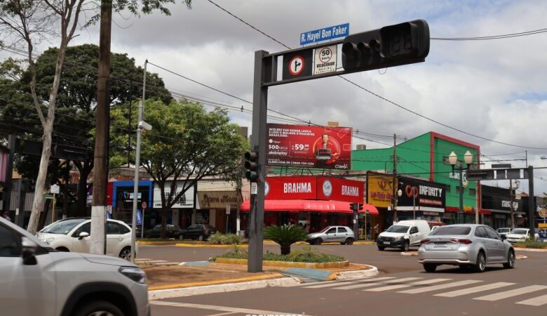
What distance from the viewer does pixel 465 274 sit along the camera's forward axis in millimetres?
16469

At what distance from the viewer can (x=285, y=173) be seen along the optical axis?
5994 centimetres

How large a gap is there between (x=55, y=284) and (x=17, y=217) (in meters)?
28.1

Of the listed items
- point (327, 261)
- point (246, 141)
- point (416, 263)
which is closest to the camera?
point (327, 261)

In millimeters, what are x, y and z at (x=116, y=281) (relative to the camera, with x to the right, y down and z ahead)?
(-1580, 1235, 5477)

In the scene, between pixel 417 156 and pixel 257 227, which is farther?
pixel 417 156

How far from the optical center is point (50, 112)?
12609 millimetres

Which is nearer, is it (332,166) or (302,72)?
(302,72)

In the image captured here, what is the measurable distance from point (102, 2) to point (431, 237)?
464 inches

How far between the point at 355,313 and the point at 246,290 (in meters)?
4.08

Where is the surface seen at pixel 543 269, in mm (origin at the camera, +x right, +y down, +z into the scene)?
(9625, 3968, 19484)

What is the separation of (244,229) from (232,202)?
3.81 metres

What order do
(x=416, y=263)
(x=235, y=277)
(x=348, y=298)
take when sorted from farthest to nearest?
(x=416, y=263)
(x=235, y=277)
(x=348, y=298)

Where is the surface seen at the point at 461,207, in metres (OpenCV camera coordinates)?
(10.81, 2.85, 31.45)

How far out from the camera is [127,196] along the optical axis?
5272cm

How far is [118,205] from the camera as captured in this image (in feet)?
176

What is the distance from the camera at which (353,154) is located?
7056 cm

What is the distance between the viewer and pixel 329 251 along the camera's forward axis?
96.8ft

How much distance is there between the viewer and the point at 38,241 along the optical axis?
5270 mm

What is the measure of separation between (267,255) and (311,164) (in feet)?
112

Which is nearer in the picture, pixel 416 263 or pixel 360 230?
pixel 416 263

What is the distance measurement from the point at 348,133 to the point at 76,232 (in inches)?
1589

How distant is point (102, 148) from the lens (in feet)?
39.8
